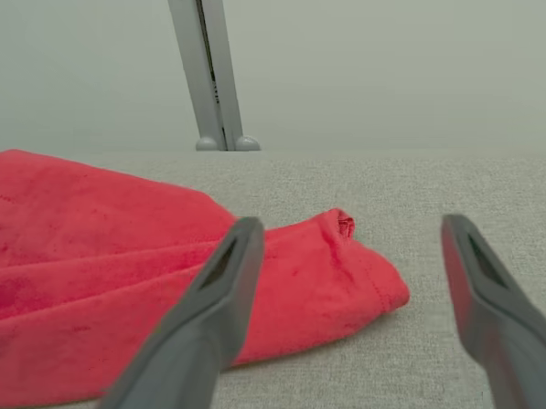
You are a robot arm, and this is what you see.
Prompt: Need depth of pixel (459, 406) from the camera. Answer in centimetres.
Response: About 20.7 centimetres

Prompt: Need to know the nearer one: pixel (372, 228) or pixel (80, 110).
Response: Pixel (372, 228)

Prompt: What distance is pixel (529, 141) from the camera at? Answer in centimetres.
Response: About 72.5 centimetres

Prompt: Can you see whether pixel (494, 209) or pixel (161, 18) is farther from the camera?
Response: Pixel (161, 18)

Prompt: how far away is pixel (372, 5) from the camera in this shot
Answer in centimetres.
Response: About 64.1 centimetres

